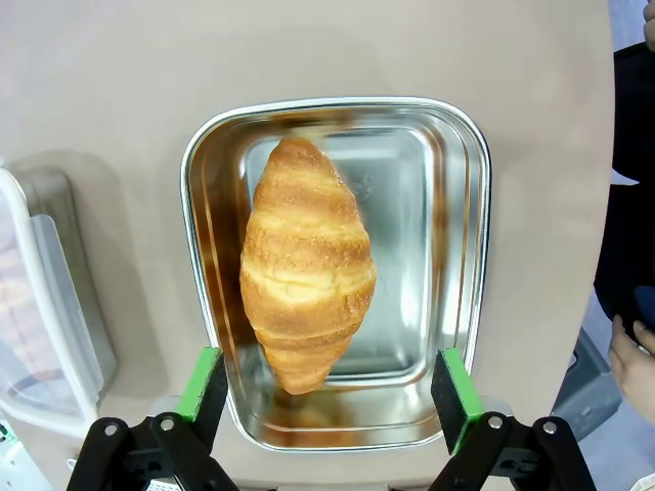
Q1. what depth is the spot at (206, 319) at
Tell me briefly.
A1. Roughly 164 millimetres.

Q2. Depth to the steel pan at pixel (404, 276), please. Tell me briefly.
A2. It's about 213 millimetres away.

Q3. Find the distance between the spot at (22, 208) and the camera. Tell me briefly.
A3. It's 142 millimetres away.

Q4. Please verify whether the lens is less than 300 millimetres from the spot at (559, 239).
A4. yes

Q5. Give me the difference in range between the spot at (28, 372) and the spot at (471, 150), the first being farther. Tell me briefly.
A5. By about 85 millimetres.

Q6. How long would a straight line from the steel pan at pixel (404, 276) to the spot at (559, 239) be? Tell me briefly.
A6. Just about 104 millimetres.

